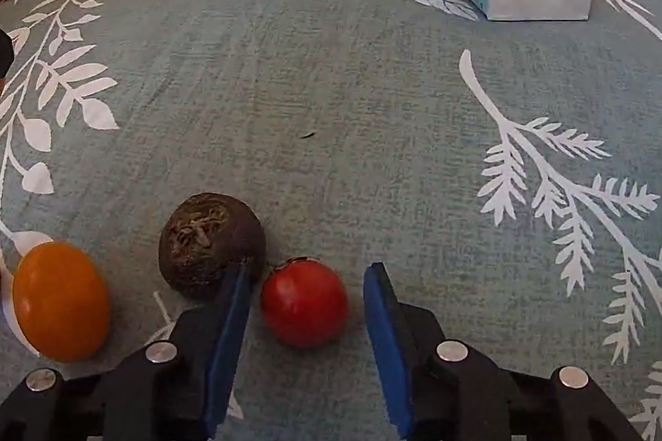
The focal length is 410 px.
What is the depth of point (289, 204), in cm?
16.3
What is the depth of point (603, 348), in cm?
10.7
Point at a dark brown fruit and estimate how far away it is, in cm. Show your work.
Position in the image: (213, 231)
Endpoints: (159, 264), (261, 223)
Apparent size = √((261 - 159)² + (264 - 223)²) = 110 px
Actual size ≈ 3.9 cm
Depth = focal length × actual size / apparent size = 410 × 3.9 / 110 = 14.5 cm
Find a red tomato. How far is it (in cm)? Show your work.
Position in the image: (301, 300)
Endpoints: (269, 327), (341, 281)
Apparent size = √((341 - 269)² + (327 - 281)²) = 85 px
Actual size ≈ 2.6 cm
Depth = focal length × actual size / apparent size = 410 × 2.6 / 85 = 12.5 cm
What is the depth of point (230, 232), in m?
0.135
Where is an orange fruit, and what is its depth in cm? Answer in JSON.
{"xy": [62, 306], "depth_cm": 11.2}
